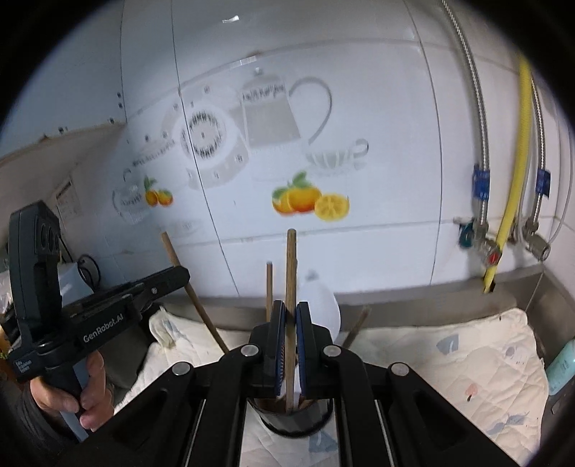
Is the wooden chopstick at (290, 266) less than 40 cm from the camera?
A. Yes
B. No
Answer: A
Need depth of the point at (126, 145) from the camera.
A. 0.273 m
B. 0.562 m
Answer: A
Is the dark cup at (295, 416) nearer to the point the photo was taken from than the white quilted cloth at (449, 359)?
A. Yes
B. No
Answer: A
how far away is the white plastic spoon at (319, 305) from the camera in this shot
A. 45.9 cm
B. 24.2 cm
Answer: B
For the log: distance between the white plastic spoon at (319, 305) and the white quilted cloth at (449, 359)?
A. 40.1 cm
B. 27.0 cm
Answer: B
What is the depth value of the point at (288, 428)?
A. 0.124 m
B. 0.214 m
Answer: B
